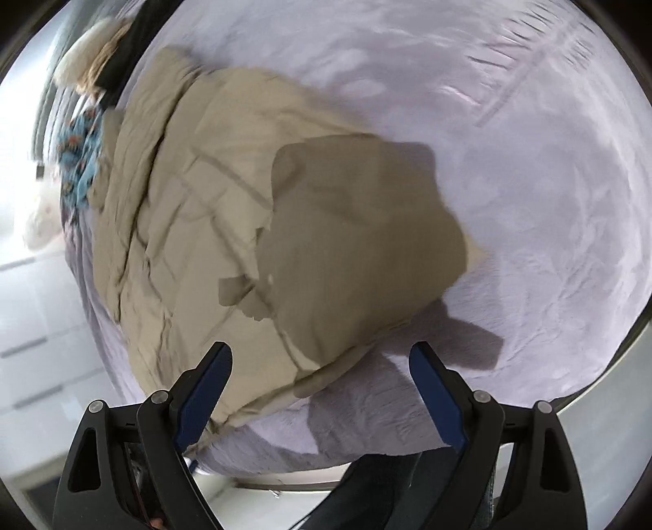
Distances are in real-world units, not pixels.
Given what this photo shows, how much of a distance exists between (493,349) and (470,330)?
1.8cm

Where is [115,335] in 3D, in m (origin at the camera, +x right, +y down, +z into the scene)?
(-0.575, 0.153, 0.518)

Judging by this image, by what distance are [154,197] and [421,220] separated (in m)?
0.29

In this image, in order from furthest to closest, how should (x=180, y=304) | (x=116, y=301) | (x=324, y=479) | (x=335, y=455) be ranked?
(x=324, y=479)
(x=116, y=301)
(x=180, y=304)
(x=335, y=455)

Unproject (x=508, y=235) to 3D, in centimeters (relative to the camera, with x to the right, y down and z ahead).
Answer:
(8.8, -2.1, 9.3)

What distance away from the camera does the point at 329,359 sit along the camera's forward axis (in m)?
0.14

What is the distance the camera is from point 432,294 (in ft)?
0.37

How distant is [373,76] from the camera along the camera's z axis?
0.12 m

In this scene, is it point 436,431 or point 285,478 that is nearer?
point 436,431

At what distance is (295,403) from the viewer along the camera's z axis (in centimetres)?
17.3

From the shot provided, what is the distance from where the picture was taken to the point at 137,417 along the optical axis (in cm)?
5.3

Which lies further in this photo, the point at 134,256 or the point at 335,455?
the point at 134,256

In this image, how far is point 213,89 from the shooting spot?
0.17 m

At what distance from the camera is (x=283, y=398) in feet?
0.55

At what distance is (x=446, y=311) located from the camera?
0.12 m

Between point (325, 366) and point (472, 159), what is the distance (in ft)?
0.47

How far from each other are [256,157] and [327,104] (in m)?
0.06

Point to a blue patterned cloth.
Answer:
(79,155)
